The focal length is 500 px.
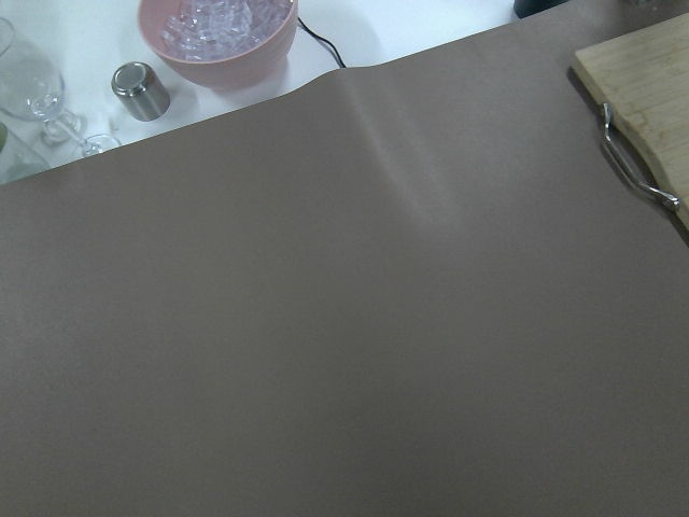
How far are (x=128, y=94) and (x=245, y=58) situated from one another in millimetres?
164

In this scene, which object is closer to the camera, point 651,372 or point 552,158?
point 651,372

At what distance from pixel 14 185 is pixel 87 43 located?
31.9 cm

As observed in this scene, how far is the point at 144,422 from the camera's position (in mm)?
411

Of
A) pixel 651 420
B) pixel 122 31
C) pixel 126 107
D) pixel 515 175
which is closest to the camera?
pixel 651 420

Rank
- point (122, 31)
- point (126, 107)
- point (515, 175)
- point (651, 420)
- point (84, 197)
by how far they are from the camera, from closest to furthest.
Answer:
point (651, 420) < point (515, 175) < point (84, 197) < point (126, 107) < point (122, 31)

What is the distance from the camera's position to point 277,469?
1.264 ft

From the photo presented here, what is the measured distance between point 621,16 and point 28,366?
2.182 ft

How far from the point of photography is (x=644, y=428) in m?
0.37

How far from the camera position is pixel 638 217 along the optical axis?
430 millimetres

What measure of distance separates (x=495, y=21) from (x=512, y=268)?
0.40 metres

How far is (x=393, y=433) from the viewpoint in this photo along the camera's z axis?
386mm

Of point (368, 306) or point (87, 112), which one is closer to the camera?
point (368, 306)

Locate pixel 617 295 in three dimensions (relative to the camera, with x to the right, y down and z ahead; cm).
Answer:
(22.2, 2.8, 40.7)

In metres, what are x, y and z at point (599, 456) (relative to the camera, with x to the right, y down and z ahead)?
(0.185, 0.142, 0.364)

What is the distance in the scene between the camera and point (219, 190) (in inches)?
19.27

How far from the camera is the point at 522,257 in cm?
42.8

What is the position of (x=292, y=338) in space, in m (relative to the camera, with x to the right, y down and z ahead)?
(-0.045, 0.065, 0.424)

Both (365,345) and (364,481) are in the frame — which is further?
(365,345)

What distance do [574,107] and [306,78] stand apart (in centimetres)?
33.4

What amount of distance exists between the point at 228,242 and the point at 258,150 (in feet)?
0.34

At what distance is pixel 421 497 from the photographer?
367 millimetres

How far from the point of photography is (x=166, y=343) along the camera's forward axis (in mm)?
435
